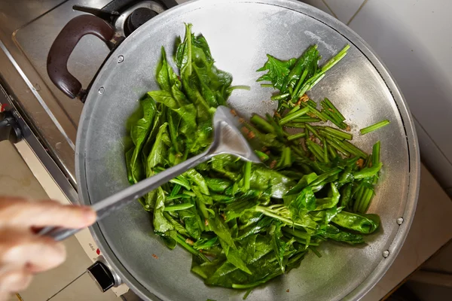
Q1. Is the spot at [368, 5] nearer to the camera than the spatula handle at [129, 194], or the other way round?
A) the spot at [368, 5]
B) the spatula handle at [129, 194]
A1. B

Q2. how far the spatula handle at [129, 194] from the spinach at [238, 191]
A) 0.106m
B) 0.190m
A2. B

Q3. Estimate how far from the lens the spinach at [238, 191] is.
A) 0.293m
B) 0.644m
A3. B

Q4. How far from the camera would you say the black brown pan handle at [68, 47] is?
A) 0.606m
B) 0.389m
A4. A

